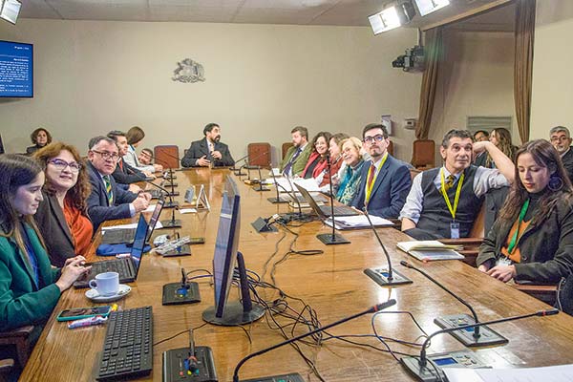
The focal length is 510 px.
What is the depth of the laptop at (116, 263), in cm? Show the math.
Edges: (76, 288), (146, 221)
Actual size ≈ 37.5 cm
Apparent size = √((146 - 76)² + (288 - 221)²) = 97 px
Distance from the camera = focal length · actual size / apparent size = 510 · 37.5 / 97 = 197.2 cm
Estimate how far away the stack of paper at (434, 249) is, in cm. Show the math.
Edges: (397, 248), (460, 248)
Actual size ≈ 26.2 cm
Apparent size = 460 - 397 = 63 px
Distance from the camera = focal length · actual size / apparent size = 510 · 26.2 / 63 = 212.1 cm
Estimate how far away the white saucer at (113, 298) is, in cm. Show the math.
Edges: (85, 296), (131, 288)
Actual size ≈ 15.3 cm
Apparent size = √((131 - 85)² + (296 - 288)²) = 47 px
Distance from the camera = focal length · actual size / apparent size = 510 · 15.3 / 47 = 166.0 cm
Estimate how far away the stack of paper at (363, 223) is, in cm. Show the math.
Edges: (326, 224), (389, 220)
Actual size ≈ 34.0 cm
Apparent size = √((389 - 326)² + (224 - 220)²) = 63 px
Distance from the camera = focal length · actual size / apparent size = 510 · 34.0 / 63 = 275.2 cm
